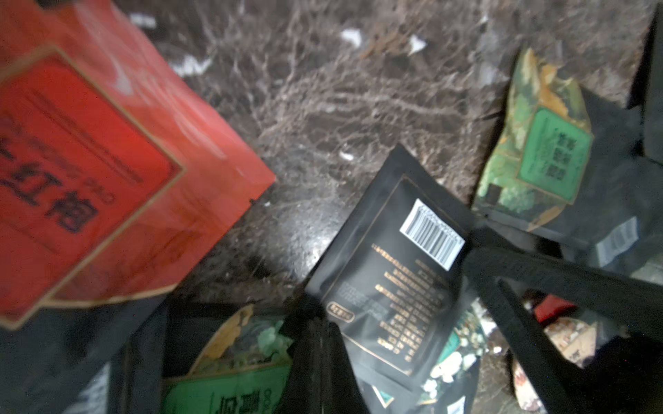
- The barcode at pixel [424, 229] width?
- Approximately 1.7 centimetres
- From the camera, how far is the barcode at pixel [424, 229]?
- Approximately 11.0 centimetres
